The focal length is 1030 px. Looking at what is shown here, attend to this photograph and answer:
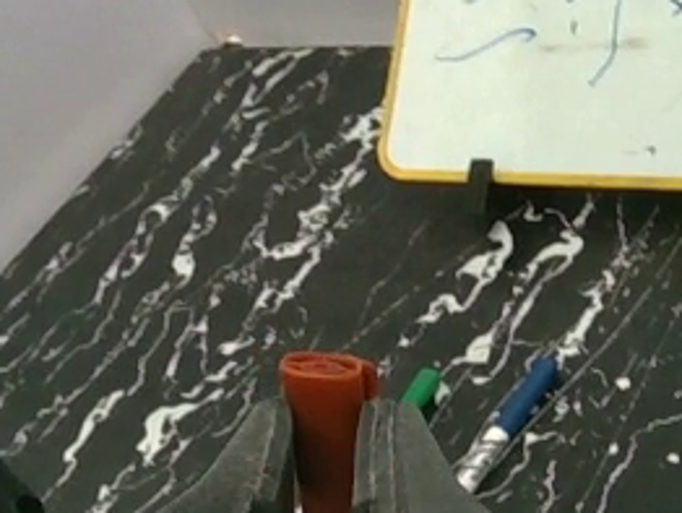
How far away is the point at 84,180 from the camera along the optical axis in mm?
827

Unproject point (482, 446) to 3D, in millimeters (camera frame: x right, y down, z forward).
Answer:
(65, 86, 459)

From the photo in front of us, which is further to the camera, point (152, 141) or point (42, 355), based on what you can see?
point (152, 141)

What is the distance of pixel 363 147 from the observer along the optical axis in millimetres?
689

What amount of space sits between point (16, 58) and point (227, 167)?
7.83 inches

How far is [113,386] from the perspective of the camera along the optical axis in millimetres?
620

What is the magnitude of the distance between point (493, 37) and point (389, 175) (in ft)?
0.39

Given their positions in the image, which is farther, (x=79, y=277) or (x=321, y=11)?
(x=321, y=11)

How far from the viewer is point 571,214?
21.83 inches

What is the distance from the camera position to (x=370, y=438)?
12.6 cm

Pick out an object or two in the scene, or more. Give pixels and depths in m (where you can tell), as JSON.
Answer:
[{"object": "blue-ended pen", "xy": [519, 397], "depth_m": 0.468}, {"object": "green-ended pen", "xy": [425, 389]}]

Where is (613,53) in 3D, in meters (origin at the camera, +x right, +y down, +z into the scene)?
(0.142, -0.105, 0.531)

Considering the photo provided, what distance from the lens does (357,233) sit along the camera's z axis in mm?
625

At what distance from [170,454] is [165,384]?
0.06 meters

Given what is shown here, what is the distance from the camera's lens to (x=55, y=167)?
0.83 meters

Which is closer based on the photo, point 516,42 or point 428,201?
point 516,42

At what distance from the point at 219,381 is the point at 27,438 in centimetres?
13.3

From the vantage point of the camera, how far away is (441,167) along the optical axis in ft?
1.90
